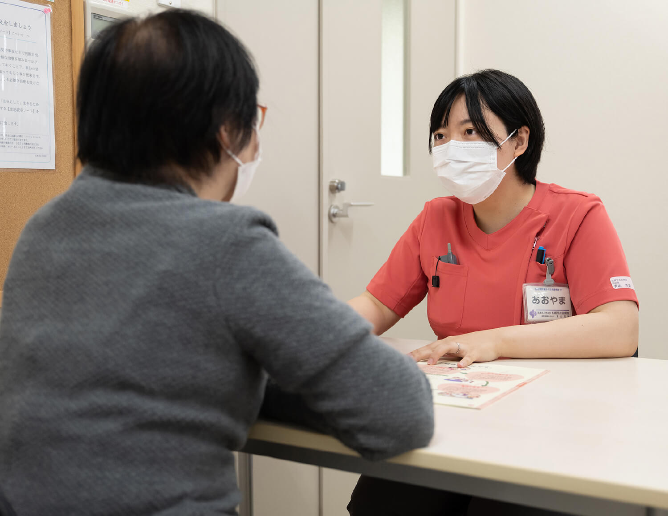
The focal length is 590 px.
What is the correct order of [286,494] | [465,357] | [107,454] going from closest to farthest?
[107,454]
[465,357]
[286,494]

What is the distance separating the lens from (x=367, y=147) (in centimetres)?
243

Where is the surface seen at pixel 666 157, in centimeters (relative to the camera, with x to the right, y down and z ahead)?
(146, -44, 261)

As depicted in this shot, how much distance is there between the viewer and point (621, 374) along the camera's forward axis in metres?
1.11

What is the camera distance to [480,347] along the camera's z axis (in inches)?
47.4

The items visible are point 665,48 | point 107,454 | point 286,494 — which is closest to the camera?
point 107,454

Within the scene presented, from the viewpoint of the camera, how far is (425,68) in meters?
2.83

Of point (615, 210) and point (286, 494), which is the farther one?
point (615, 210)

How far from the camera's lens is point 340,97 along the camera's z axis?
2.28 metres

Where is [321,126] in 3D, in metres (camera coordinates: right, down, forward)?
(-0.05, -0.48, 2.19)

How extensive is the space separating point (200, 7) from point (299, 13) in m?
0.53

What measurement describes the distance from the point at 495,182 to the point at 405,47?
4.62 feet

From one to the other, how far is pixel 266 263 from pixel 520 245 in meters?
0.98

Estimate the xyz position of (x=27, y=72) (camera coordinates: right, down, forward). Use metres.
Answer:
(-0.65, -0.39, 1.26)

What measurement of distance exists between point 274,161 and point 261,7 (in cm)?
48

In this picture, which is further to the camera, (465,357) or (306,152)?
(306,152)

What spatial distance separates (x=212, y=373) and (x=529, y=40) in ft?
9.04

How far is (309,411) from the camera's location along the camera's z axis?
803mm

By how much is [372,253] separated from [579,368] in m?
1.39

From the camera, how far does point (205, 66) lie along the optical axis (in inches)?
26.1

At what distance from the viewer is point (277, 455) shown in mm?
834

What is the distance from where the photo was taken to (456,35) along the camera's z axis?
3.03 meters

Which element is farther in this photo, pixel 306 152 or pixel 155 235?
pixel 306 152
